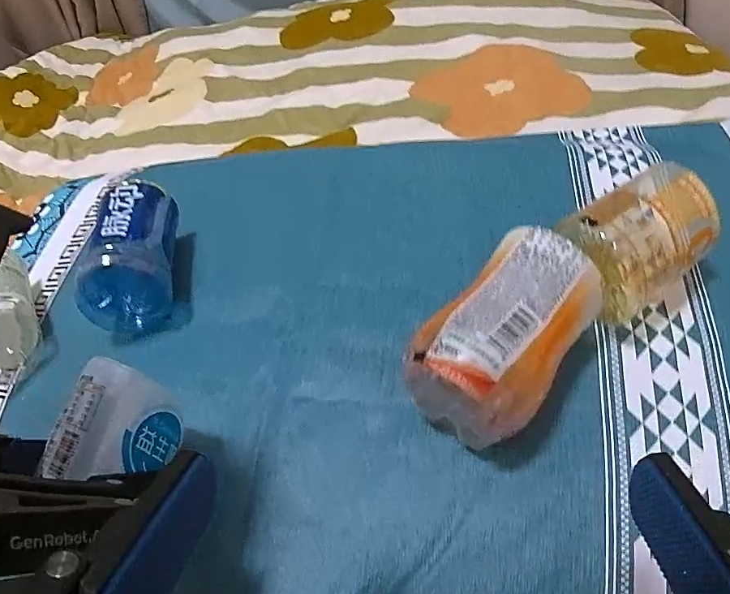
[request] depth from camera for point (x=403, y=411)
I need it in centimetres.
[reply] 23.6 cm
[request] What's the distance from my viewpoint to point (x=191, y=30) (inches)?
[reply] 44.8 in
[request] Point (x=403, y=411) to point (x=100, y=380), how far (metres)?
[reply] 0.143 m
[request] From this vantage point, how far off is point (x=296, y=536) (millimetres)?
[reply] 207 mm
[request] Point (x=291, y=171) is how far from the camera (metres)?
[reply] 0.380 m
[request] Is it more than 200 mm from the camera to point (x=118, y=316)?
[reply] yes
